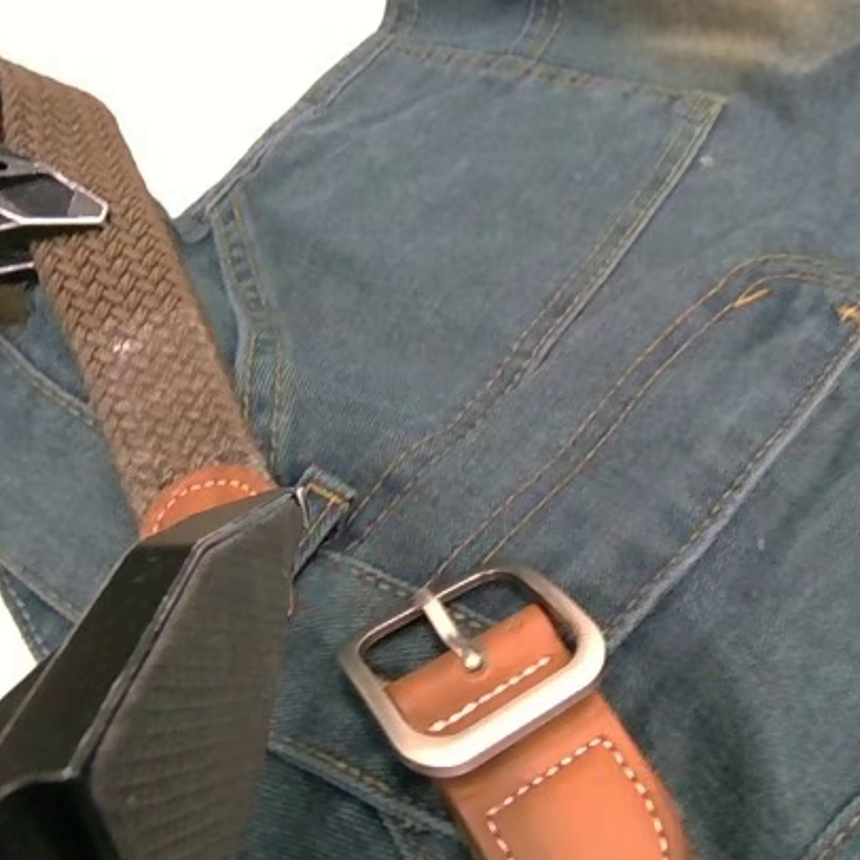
Measure the width of the silver buckle from the image. In cm, please. Tell me briefly. I'd estimate 4.6 cm.
What depth does the camera see the belt seen at column 568, row 820 at? In cm, please. Tell me briefly. It's about 15.0 cm away.
